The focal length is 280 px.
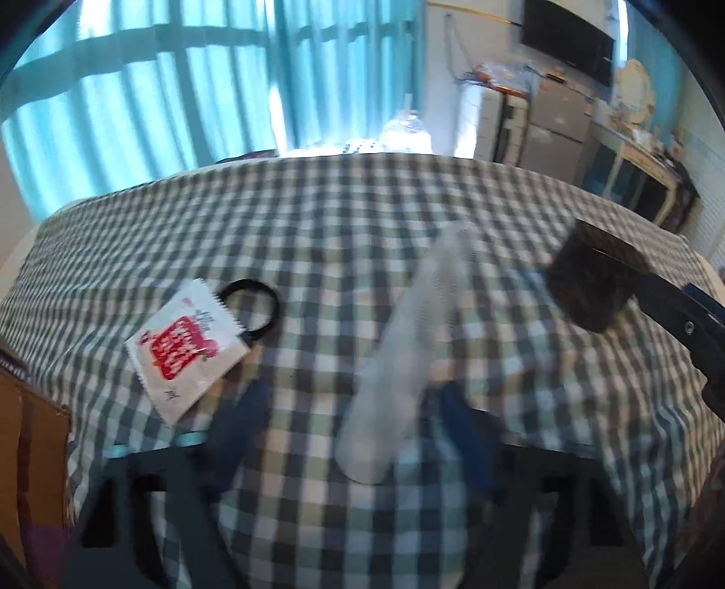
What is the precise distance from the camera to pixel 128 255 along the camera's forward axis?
0.145 m

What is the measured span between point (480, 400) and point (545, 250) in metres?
0.103

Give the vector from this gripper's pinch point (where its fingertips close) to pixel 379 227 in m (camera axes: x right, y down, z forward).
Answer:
(0.016, -0.080, 0.015)

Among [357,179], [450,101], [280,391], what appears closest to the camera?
[280,391]

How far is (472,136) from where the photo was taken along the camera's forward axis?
3.434 ft

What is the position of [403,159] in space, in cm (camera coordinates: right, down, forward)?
(3.7, -10.8, 17.6)

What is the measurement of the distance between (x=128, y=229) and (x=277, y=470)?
212mm

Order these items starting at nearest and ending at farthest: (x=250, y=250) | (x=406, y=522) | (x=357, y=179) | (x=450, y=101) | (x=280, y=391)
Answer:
(x=406, y=522) < (x=280, y=391) < (x=250, y=250) < (x=357, y=179) < (x=450, y=101)

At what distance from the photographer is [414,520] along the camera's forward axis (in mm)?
67

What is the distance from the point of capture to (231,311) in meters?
0.116

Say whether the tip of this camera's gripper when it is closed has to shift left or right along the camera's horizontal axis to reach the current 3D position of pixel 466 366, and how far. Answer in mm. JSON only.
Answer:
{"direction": "right", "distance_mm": 44}

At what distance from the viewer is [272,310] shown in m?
0.117

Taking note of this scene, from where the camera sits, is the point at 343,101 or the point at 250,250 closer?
the point at 250,250

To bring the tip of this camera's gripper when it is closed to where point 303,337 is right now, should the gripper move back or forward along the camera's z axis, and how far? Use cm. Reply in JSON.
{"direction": "back", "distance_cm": 2.1}

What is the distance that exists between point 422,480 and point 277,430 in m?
0.052

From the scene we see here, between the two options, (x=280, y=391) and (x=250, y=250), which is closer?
(x=280, y=391)

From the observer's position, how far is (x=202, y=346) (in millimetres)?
102

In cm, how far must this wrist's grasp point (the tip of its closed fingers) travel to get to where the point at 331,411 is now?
3.9

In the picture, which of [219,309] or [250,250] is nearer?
[219,309]

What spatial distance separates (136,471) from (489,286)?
149 mm

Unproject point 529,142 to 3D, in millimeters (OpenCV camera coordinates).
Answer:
(840, -796, 938)

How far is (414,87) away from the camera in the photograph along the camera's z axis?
1156mm

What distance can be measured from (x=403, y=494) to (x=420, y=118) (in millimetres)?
1704

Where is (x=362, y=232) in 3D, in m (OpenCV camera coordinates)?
(0.006, -0.041, 0.144)

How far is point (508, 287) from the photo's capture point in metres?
0.117

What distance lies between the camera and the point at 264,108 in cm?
121.5

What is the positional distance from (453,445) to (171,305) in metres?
0.133
